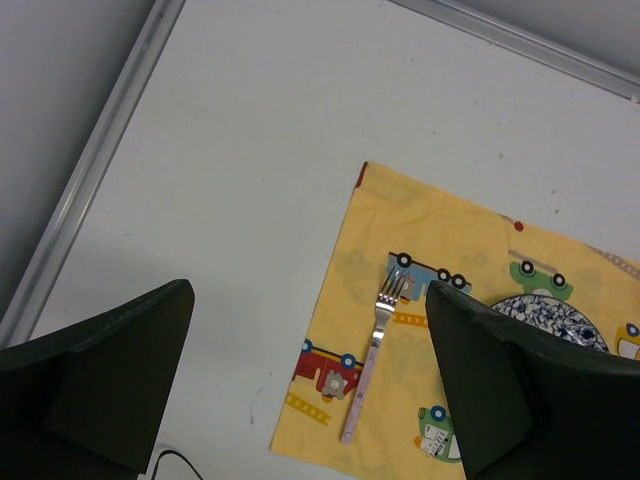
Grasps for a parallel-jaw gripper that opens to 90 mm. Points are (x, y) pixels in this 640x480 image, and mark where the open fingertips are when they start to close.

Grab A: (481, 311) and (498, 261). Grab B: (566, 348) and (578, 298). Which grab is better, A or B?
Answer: B

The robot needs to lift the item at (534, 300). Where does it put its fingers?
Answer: [[561, 338], [567, 297]]

